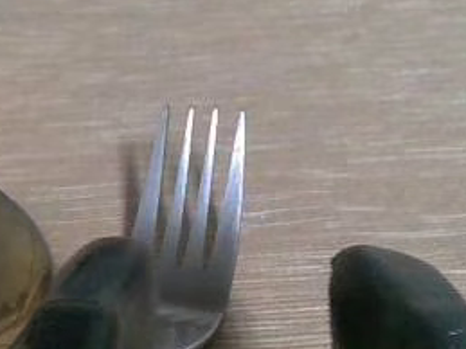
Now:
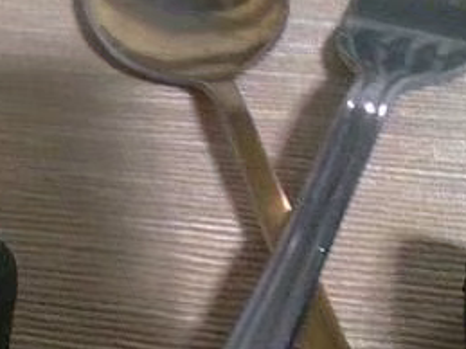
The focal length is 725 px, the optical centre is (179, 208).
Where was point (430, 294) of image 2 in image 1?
out of view
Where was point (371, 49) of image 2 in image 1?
hidden
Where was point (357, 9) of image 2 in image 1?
hidden
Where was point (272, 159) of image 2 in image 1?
out of view
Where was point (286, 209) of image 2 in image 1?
out of view
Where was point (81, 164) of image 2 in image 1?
out of view
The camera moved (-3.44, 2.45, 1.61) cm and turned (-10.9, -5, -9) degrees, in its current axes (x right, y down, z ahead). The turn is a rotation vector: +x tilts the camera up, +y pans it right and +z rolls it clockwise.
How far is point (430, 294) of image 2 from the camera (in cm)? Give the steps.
Same point in image 1: out of view, so can't triangulate
Depth ≈ 10.7 cm
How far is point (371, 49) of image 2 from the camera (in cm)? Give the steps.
Same point in image 1: hidden, so can't triangulate
Depth ≈ 13.4 cm
